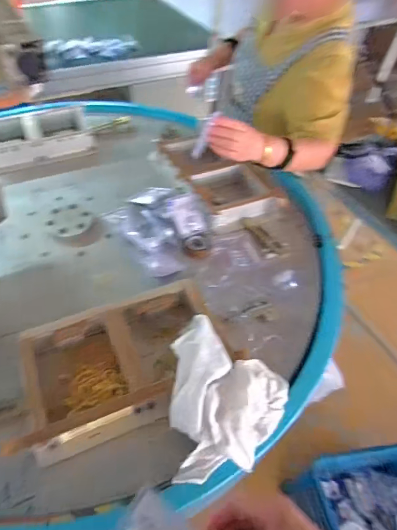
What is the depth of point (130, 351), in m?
0.569
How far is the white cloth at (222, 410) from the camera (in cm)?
54.6
